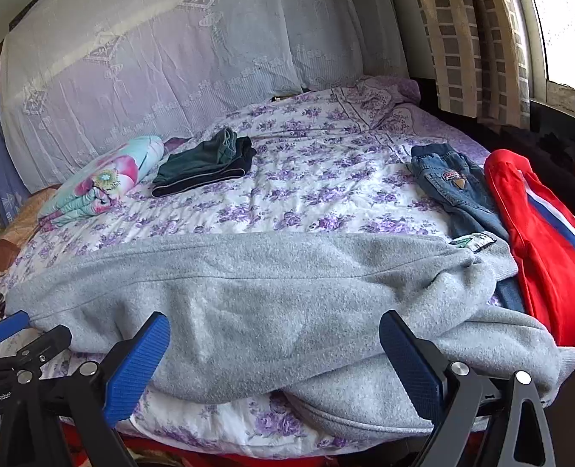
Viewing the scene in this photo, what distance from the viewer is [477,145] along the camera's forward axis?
50.0 centimetres

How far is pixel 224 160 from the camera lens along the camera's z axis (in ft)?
2.031

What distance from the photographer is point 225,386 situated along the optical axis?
178 millimetres

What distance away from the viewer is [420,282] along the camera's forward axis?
0.676 ft

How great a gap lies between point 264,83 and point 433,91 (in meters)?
0.584

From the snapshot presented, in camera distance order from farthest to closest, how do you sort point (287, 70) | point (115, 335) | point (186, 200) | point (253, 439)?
point (287, 70) > point (186, 200) > point (115, 335) > point (253, 439)

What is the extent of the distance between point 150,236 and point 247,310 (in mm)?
356

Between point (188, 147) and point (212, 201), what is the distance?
1.624 feet

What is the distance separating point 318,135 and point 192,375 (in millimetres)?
730

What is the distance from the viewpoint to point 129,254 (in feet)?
0.813

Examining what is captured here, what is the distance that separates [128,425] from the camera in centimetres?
18.7

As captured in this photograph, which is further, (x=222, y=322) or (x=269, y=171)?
(x=269, y=171)

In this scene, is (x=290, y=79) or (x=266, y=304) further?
(x=290, y=79)

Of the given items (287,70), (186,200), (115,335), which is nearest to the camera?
(115,335)

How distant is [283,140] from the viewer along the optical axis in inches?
30.40

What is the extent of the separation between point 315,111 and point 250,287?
754 millimetres

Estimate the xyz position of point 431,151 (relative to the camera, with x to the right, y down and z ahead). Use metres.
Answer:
(0.290, -0.165, 0.447)

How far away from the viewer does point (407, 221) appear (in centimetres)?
34.6

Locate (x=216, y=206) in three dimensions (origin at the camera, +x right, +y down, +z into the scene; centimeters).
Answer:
(-14.0, -5.4, 50.1)

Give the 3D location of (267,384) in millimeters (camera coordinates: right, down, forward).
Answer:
(-13, 112, 171)

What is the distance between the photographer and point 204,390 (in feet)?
0.588

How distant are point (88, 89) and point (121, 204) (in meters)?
0.646

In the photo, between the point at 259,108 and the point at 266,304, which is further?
the point at 259,108
